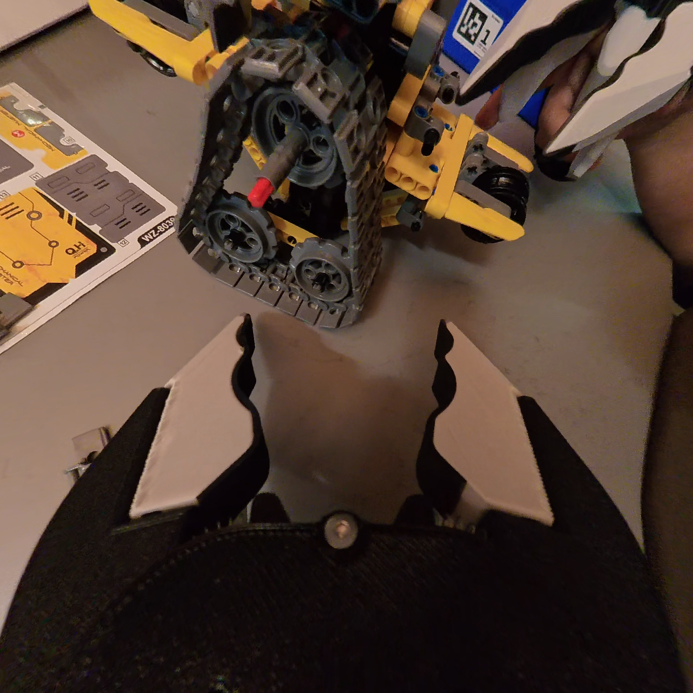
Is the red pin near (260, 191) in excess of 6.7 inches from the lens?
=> No.
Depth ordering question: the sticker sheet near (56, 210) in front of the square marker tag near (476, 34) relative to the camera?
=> Yes.
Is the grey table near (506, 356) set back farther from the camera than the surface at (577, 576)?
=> Yes.
